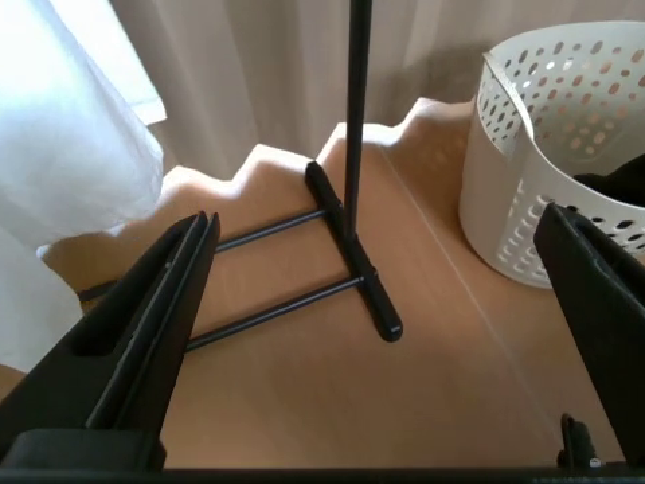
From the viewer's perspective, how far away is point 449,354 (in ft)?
2.529

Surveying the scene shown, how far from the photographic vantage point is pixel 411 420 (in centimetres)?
71.8

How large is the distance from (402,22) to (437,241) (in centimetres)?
41.9

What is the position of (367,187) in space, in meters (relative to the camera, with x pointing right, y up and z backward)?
(0.098, 0.120, -0.969)

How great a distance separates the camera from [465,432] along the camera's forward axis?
0.704 m

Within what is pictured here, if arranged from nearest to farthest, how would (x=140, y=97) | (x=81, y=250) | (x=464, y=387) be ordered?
(x=140, y=97)
(x=464, y=387)
(x=81, y=250)

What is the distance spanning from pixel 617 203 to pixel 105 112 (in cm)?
59.9

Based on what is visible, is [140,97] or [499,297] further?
[499,297]

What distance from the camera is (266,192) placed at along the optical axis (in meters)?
0.968

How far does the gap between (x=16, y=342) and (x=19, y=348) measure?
11 millimetres

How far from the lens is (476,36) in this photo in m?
0.890

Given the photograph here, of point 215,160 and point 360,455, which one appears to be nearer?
point 360,455

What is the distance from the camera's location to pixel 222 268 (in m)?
0.873

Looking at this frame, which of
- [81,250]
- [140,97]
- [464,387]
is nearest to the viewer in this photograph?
[140,97]

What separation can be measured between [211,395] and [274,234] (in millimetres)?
331

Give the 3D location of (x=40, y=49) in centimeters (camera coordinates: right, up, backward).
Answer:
(-24.1, 16.5, -38.6)

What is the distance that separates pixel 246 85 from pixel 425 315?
0.536 metres

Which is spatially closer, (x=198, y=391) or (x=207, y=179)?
(x=198, y=391)

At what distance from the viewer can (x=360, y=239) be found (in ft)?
2.952

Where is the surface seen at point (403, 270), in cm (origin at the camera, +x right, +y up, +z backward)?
(15.9, -5.6, -86.1)

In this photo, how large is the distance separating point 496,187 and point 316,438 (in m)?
0.490

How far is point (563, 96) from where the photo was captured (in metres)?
0.832

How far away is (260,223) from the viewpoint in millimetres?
928
